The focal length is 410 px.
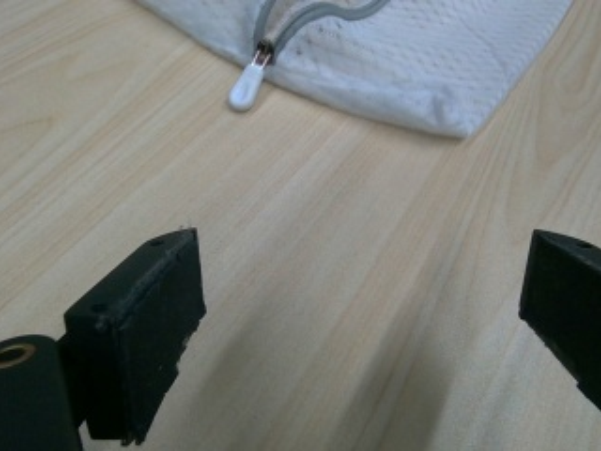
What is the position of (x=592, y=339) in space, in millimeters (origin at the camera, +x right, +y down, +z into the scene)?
(54, 21, 72)

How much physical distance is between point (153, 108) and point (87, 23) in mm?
63

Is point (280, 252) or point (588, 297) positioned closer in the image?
point (588, 297)

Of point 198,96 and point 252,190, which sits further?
point 198,96

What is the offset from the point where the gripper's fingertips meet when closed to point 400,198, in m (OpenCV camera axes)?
(0.020, -0.018, 0.037)

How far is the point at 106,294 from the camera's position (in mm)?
67

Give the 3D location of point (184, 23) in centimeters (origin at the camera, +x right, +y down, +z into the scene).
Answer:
(-5.3, -9.4, 19.3)

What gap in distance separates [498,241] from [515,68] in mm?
100

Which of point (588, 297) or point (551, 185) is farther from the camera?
point (551, 185)

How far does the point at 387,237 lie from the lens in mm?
140

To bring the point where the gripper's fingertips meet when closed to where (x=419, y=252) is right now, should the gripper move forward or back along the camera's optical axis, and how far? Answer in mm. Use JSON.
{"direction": "forward", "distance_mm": 26}

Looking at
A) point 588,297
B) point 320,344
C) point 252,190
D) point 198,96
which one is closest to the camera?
point 588,297

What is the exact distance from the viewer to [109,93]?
0.553 ft

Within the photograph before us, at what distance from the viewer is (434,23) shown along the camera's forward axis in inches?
8.04

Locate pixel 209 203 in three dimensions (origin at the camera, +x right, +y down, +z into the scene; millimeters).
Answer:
(-31, -8, 144)

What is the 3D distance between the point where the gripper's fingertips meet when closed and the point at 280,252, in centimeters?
3.3

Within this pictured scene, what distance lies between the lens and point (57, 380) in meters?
0.056

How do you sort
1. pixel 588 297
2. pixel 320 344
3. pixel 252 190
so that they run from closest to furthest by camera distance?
pixel 588 297
pixel 320 344
pixel 252 190

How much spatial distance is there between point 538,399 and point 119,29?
219 millimetres

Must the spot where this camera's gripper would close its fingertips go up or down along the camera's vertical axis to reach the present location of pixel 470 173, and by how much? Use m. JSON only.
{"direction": "up", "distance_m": 0.028}

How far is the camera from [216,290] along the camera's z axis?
12.9 cm

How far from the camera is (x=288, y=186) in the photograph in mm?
149

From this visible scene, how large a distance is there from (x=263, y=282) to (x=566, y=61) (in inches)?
7.40

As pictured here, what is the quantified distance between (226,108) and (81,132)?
0.178ft

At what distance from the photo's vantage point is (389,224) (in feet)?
0.469

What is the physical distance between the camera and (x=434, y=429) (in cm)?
11.1

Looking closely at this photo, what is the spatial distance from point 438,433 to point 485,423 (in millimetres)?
14
